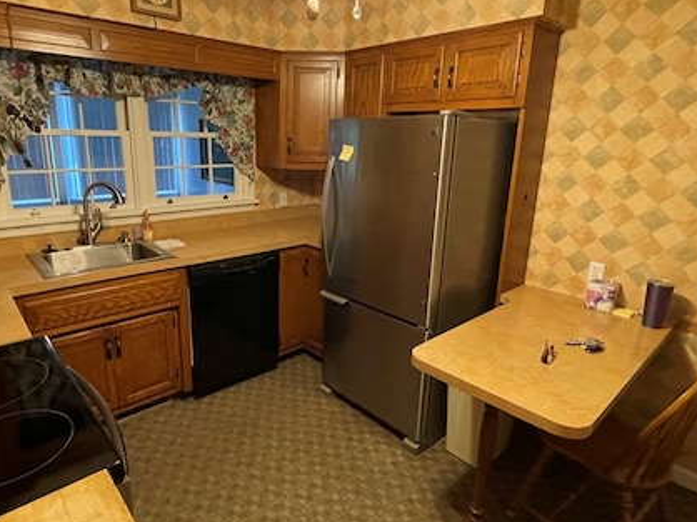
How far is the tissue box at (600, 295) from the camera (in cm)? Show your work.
Opposite edges: (584, 294), (619, 294)
True span ≈ 16.4 cm
Span in the image = 619 − 584 = 35 px
Focal length ≈ 440 px
Distance = focal length × true span ÷ span in the image = 440 × 16.4 ÷ 35 = 206.2 cm
